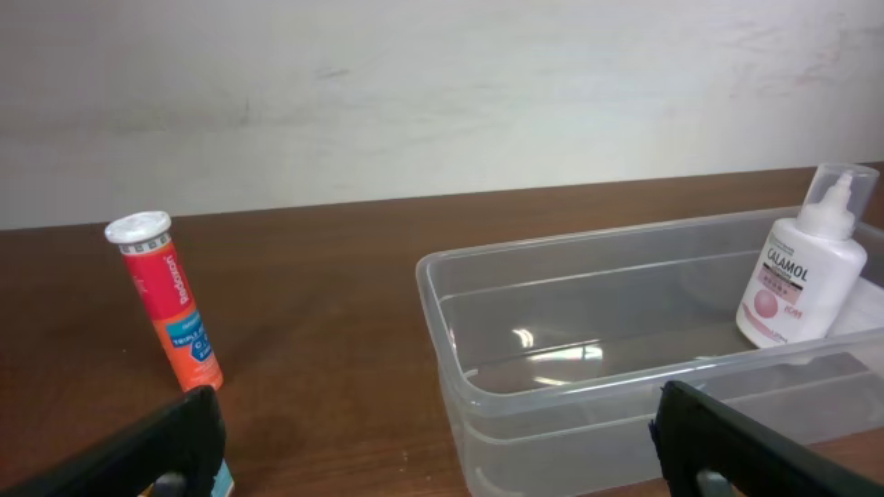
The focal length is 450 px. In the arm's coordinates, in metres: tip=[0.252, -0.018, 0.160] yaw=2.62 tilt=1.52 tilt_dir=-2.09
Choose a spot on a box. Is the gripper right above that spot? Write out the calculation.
Box: at (575, 318)
Where the gripper would land: below the image
Gap right in the image ≈ 0.097 m
Gap up in the image ≈ 0.209 m
Image right, in the arm's axes = (cos(yaw), sin(yaw)) = (cos(2.62), sin(2.62)) = (-0.867, 0.498)
Image up, in the arm's axes = (-sin(yaw), cos(yaw)) = (-0.498, -0.867)
Move = gap right * image right + gap up * image up = 0.097 * (-0.867, 0.498) + 0.209 * (-0.498, -0.867) = (-0.188, -0.133) m
New position = tip + move = (0.252, -0.018) + (-0.188, -0.133) = (0.064, -0.151) m
Length of the move = sqrt((-0.188)^2 + (-0.133)^2) = 0.230 m
Lined up (within 0.02 m)? 0.230 >= 0.02, so no
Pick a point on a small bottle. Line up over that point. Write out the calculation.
Small bottle: at (811, 261)
Where the gripper would land: below the image
Gap right in the image ≈ 0.248 m
Gap up in the image ≈ 0.194 m
Image right, in the arm's axes = (cos(yaw), sin(yaw)) = (cos(2.62), sin(2.62)) = (-0.867, 0.498)
Image up, in the arm's axes = (-sin(yaw), cos(yaw)) = (-0.498, -0.867)
Move = gap right * image right + gap up * image up = 0.248 * (-0.867, 0.498) + 0.194 * (-0.498, -0.867) = (-0.312, -0.045) m
New position = tip + move = (0.252, -0.018) + (-0.312, -0.045) = (-0.060, -0.063) m
Length of the move = sqrt((-0.312)^2 + (-0.045)^2) = 0.315 m
Lined up before the move (within 0.02 m)? 0.315 >= 0.02, so no
